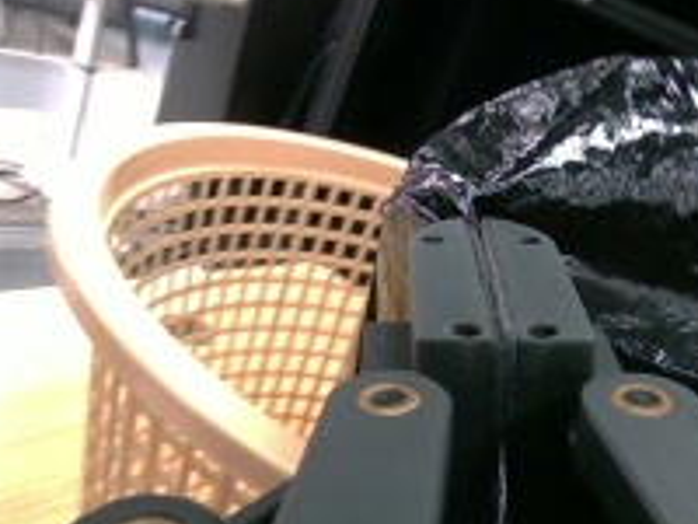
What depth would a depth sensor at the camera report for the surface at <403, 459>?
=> ~6.7 cm
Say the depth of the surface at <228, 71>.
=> ~194.5 cm
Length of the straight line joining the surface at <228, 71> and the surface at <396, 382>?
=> ~194.9 cm
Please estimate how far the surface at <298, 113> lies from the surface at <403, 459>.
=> ~191.2 cm
